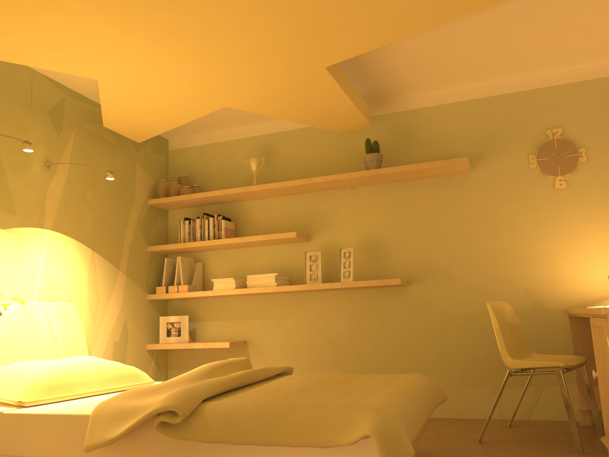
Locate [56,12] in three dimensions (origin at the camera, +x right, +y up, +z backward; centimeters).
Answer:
(-114, 99, -242)

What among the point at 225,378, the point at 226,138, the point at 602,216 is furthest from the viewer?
the point at 226,138

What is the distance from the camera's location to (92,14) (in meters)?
2.44

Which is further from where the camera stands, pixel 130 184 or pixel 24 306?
pixel 130 184

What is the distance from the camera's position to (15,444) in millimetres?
2218

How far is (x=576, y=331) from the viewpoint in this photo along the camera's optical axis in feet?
11.0

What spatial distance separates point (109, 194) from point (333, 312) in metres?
1.94

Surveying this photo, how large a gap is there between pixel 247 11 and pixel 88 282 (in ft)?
7.41

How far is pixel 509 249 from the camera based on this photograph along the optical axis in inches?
146

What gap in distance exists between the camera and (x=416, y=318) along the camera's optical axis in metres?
3.87

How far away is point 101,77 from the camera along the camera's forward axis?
3.06m

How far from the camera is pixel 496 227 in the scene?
12.4 feet

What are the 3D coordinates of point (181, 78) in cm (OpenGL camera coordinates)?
(-73, 88, -312)

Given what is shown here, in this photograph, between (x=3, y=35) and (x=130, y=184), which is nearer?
(x=3, y=35)

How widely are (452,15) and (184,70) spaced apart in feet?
4.87

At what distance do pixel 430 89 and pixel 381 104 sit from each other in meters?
0.41

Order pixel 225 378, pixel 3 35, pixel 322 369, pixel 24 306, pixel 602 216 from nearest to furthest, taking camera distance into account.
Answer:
pixel 225 378, pixel 3 35, pixel 24 306, pixel 602 216, pixel 322 369

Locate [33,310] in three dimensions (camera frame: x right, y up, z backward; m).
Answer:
(-1.62, -0.49, -3.15)

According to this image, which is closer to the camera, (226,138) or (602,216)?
(602,216)

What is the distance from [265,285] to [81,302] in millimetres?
1305

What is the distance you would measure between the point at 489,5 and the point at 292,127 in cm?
218

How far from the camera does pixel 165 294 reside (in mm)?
4278

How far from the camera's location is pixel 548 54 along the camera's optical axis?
3.53 m
